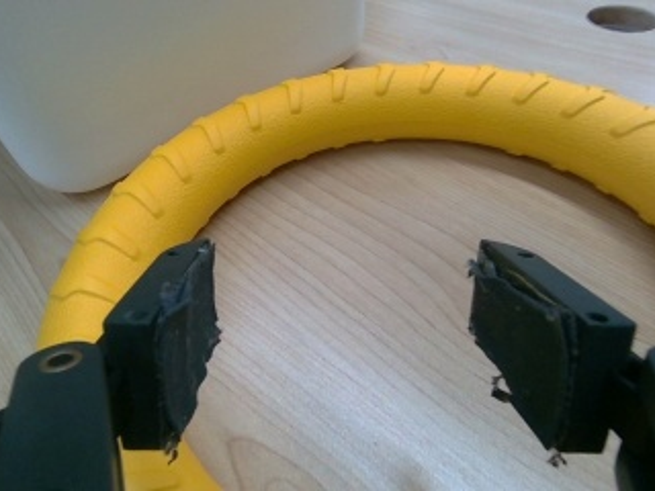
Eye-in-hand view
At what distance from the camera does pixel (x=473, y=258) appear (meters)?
Approximately 0.207 m.
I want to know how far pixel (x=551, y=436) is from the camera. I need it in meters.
I'd say 0.077 m.
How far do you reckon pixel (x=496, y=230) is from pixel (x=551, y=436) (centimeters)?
About 15.2 cm.
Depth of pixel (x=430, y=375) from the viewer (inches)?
6.7 in.
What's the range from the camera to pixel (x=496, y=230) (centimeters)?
The depth is 21.7 cm.
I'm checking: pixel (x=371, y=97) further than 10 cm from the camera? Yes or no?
Yes
